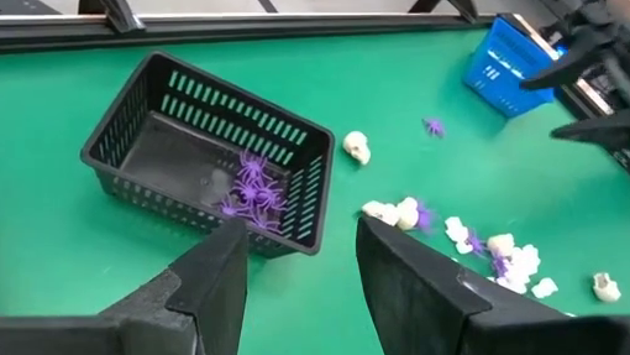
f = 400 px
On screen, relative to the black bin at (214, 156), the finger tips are lower.
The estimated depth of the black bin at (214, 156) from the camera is 0.34 m.
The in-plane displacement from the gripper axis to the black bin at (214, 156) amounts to 0.05 m left and 0.05 m down.
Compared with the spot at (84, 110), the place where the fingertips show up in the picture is lower.
